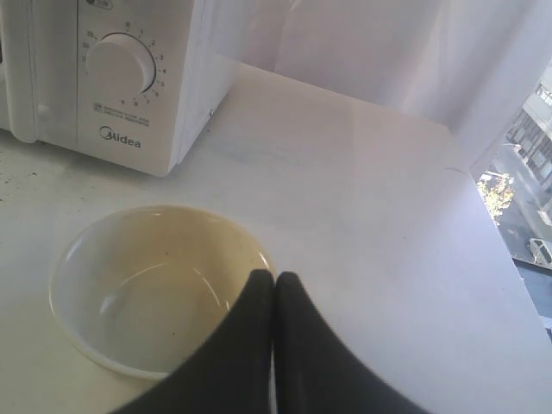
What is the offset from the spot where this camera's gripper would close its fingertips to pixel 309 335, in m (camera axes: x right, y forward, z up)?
(0.007, -0.037, 0.003)

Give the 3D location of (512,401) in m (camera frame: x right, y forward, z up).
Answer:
(0.167, 0.300, -0.149)

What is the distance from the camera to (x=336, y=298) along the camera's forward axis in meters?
0.335

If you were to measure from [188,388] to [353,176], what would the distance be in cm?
45.1

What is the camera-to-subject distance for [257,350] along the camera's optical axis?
0.253 feet

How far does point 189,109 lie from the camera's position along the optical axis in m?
0.373

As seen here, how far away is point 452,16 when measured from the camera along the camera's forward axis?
0.668 meters

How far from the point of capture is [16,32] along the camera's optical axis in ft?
0.950

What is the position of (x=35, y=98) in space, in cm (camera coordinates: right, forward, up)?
(-18.1, 32.4, 6.8)

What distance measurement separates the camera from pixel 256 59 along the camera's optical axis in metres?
0.748

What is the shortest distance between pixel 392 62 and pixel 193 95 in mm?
458

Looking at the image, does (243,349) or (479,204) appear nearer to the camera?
(243,349)

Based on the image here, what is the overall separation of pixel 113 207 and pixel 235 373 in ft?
1.021

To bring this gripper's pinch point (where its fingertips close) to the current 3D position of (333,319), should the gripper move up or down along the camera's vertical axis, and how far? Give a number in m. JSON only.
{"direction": "down", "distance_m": 0.065}

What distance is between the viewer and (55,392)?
0.228 meters

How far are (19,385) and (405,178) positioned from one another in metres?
0.441

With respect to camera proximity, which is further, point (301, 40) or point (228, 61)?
point (301, 40)

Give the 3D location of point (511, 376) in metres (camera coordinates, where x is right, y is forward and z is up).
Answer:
(0.176, 0.318, -0.139)

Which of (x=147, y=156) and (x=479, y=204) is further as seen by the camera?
(x=479, y=204)

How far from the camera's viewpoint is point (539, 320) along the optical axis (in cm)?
37.7

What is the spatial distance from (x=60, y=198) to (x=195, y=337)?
0.166 metres

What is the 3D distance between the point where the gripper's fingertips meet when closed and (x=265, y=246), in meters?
0.244

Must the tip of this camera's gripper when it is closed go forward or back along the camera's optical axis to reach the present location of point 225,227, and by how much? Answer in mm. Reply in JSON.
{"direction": "forward", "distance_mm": 170}

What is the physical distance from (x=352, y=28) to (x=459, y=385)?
56.5cm

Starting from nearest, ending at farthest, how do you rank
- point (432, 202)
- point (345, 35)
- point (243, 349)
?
point (243, 349), point (432, 202), point (345, 35)

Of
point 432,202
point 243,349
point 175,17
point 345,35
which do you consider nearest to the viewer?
point 243,349

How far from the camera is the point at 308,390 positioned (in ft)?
0.211
